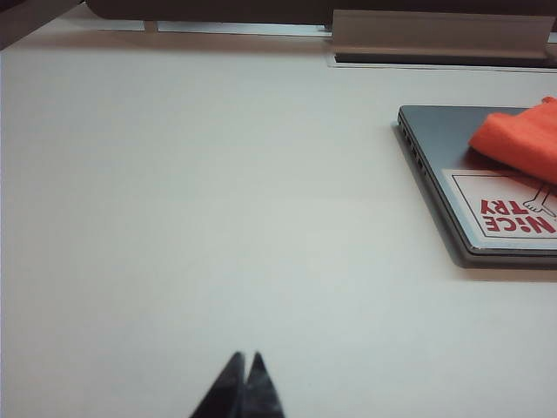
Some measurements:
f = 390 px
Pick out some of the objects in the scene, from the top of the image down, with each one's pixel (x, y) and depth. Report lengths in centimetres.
orange cloth: [526, 141]; 31.9 cm
gray laptop: [493, 213]; 29.6 cm

